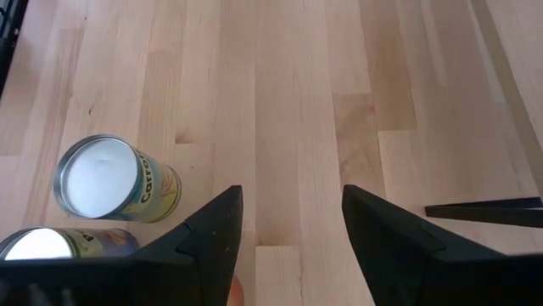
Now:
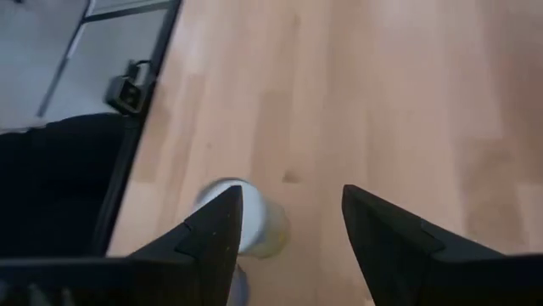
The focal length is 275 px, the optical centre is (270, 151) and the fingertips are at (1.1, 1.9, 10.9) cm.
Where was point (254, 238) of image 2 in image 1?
[129, 196]
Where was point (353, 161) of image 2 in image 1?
[243, 121]
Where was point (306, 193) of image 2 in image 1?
[198, 152]
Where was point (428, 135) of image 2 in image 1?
[309, 92]
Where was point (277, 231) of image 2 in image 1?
[168, 192]
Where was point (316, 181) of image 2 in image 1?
[208, 141]
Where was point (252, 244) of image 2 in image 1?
[126, 202]
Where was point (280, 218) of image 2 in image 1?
[168, 177]
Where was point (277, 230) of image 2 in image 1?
[169, 191]
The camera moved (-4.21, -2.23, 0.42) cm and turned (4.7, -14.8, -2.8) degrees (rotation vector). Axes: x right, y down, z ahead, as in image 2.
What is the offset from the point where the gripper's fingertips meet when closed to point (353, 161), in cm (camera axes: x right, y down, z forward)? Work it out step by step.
In image 1: (243, 121)
Lens distortion: small
With the camera's turn undone = (243, 121) rotated by (-4.7, 14.8, 2.8) degrees = (315, 144)
Shift in x = 315 − 353 = -38 px
Pixels from centre = 315 − 270 = 45 px
Depth = (focal length × move right − pixels from centre × move ahead) / shift = (275 × (-4.21) − 45 × 0.42) / (-38) = (-1157.75 − 18.9) / (-38) = -1176.65 / (-38) = 31.0 cm
Right of the camera = (x − centre x) × depth / focal length = (353 − 270) × 31.0 / 275 = 9.4 cm
Down from the camera = (y − centre y) × depth / focal length = (161 − 151) × 31.0 / 275 = 1.1 cm
From the fingertips = (right, down, depth) − fingertips = (9.4, 1.1, 31.0) − (1.1, 1.9, 10.9) = (8.3, -0.8, 20.1) cm
Would closing now pinch that exact spot? no
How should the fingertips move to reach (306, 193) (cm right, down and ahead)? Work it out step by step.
In image 1: (198, 152)
Lens distortion: small
With the camera's turn undone = (198, 152) rotated by (-4.7, 14.8, 2.8) degrees = (270, 173)
Shift in x = 270 − 306 = -36 px
Pixels from centre = 270 − 270 = 0 px
Depth = (focal length × move right − pixels from centre × move ahead) / shift = (275 × (-4.21) − 0 × 0.42) / (-36) = (-1157.75 − 0) / (-36) = -1157.75 / (-36) = 32.2 cm
Right of the camera = (x − centre x) × depth / focal length = (306 − 270) × 32.2 / 275 = 4.2 cm
Down from the camera = (y − centre y) × depth / focal length = (193 − 151) × 32.2 / 275 = 4.9 cm
From the fingertips = (right, down, depth) − fingertips = (4.2, 4.9, 32.2) − (1.1, 1.9, 10.9) = (3.1, 3.0, 21.3) cm
Would closing now pinch that exact spot? no
